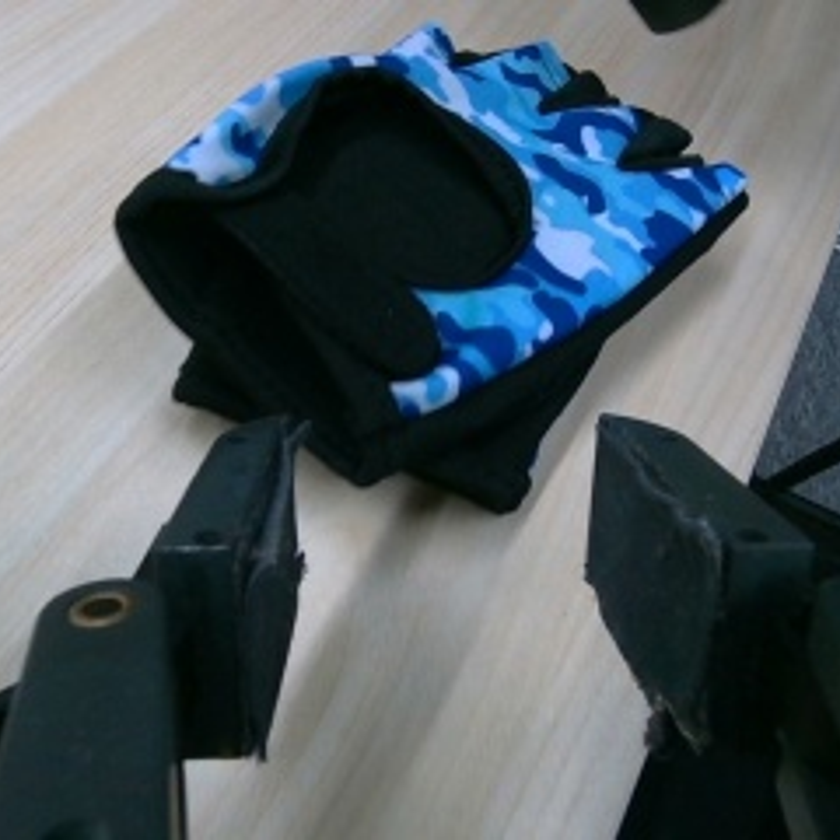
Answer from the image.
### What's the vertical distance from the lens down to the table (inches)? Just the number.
5.3

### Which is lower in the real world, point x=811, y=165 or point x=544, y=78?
point x=811, y=165

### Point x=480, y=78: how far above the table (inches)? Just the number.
1.0

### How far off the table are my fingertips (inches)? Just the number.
1.3

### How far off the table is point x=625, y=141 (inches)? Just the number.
0.9

